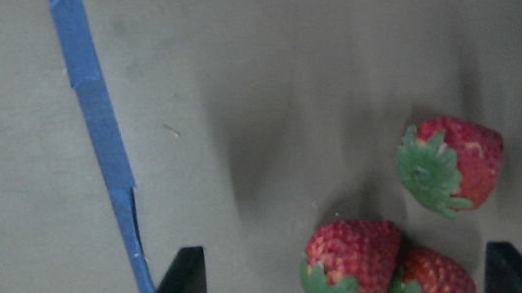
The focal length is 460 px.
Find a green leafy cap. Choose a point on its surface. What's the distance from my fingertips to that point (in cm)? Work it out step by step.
Where the fingertips would meet: pixel (342, 255), depth ≈ 16.0 cm
Green leafy cap: pixel (426, 162), depth ≈ 14.2 cm
Forward = object depth - fingertip depth = 14.2 - 16.0 = -1.8 cm
Right of the fingertips ≈ 2.5 cm
Down from the fingertips ≈ -3.5 cm
Total distance = √(forward² + right² + down²) = √((-1.8)² + 2.5² + (-3.5)²) = 4.7 cm
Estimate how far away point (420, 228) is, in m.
0.175
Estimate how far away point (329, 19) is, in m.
0.151
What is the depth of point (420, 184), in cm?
14.6
